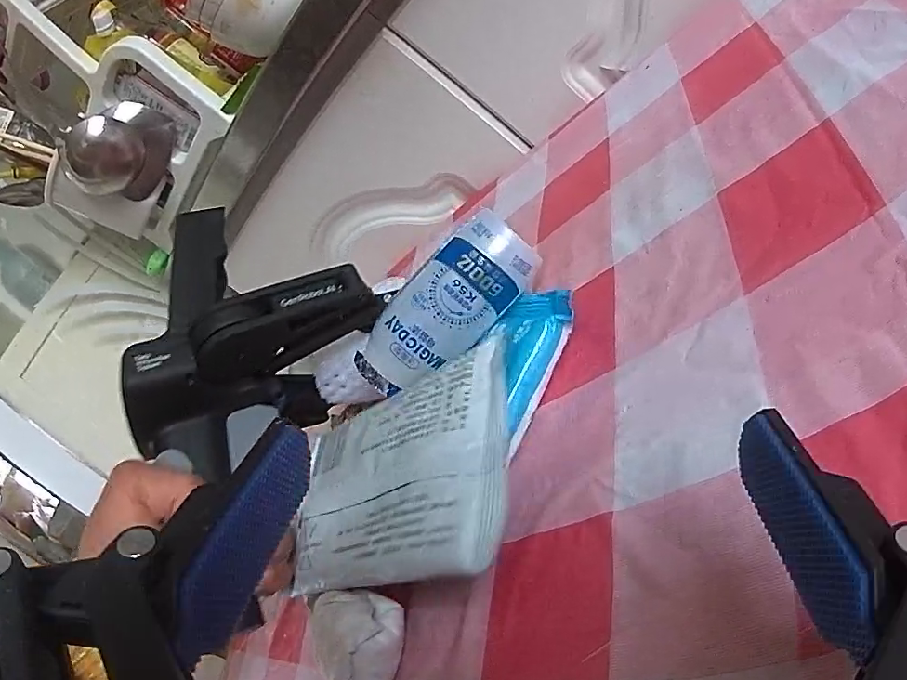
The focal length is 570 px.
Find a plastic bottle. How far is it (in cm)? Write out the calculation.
Pixel: (482, 268)
Endpoints: (373, 385), (515, 234)
Size in pixels = sqrt((515 - 373)^2 + (385 - 234)^2) = 207 px
True size: about 9.7 cm
Distance = focal length * true size / size in pixels = 570 * 9.7 / 207 = 26.7 cm
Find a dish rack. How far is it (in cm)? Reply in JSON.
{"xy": [137, 62], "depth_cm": 42.6}
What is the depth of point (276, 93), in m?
0.400
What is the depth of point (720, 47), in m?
0.281
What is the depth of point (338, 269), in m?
0.252
